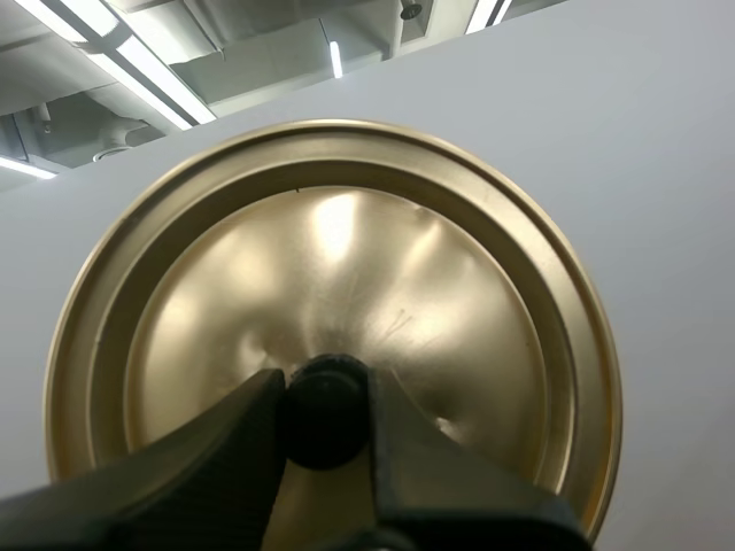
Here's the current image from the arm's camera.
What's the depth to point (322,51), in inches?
125.6 inches
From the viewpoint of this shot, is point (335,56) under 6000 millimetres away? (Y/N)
Y
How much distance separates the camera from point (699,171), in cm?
45.0 centimetres
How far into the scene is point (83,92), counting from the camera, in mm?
2920 millimetres
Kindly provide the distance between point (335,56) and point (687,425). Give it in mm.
3450 millimetres
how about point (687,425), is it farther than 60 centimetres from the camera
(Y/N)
N
